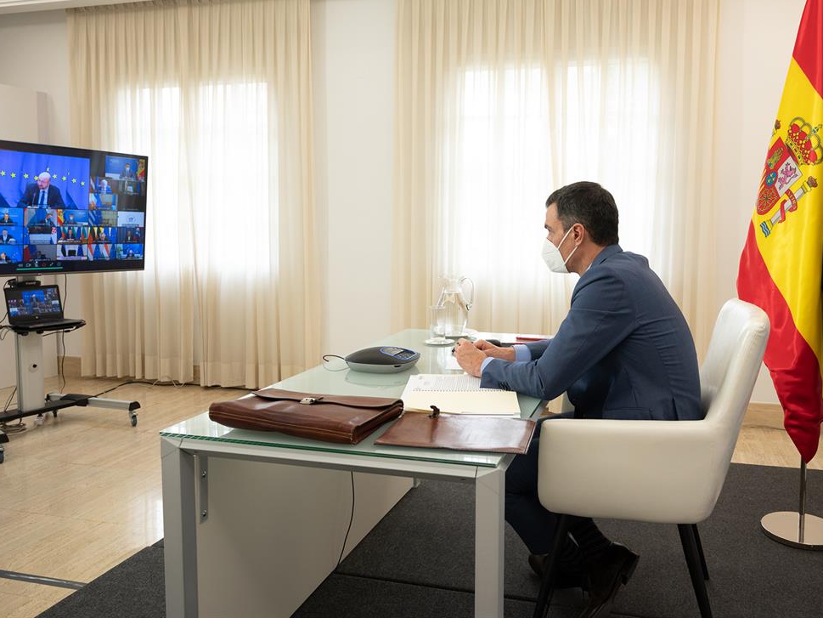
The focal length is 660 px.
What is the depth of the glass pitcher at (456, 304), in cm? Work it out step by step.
Opposite edges: (459, 276), (447, 339)
Physical size ≈ 25.0 cm
Size in pixels = √((459 - 447)² + (339 - 276)²) = 64 px
Depth = focal length × physical size / size in pixels = 660 × 25.0 / 64 = 257.8 cm
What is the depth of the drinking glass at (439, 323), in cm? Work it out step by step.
Opposite edges: (439, 305), (439, 346)
Physical size ≈ 16.4 cm
Size in pixels = 346 - 305 = 41 px
Depth = focal length × physical size / size in pixels = 660 × 16.4 / 41 = 264.0 cm
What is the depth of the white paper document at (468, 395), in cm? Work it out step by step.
Opposite edges: (403, 391), (517, 396)
Physical size ≈ 30.8 cm
Size in pixels = √((517 - 403)² + (396 - 391)²) = 114 px
Depth = focal length × physical size / size in pixels = 660 × 30.8 / 114 = 178.3 cm
